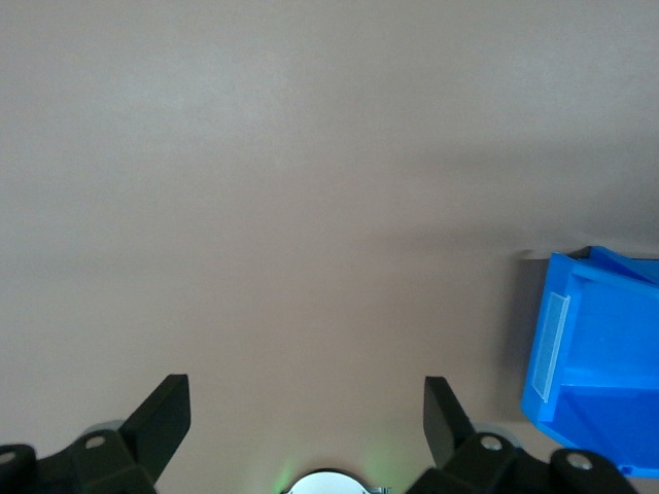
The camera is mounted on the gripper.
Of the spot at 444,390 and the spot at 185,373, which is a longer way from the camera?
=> The spot at 185,373
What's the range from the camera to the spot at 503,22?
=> 46.1 centimetres
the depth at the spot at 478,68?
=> 47.6 centimetres
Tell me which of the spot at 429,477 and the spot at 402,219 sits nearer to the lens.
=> The spot at 429,477
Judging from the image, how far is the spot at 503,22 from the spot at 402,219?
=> 25.9 centimetres
